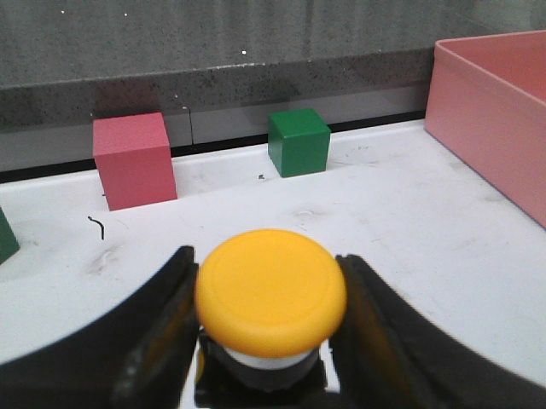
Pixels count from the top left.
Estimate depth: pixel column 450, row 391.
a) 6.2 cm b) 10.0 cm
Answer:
a
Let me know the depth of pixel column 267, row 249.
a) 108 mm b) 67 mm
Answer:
a
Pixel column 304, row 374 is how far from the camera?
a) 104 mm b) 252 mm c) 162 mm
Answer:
a
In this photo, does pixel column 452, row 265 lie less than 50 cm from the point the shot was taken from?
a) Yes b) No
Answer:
a
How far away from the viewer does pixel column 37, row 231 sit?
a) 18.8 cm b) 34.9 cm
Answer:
b
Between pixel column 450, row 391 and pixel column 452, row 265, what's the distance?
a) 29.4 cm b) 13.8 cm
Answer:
a
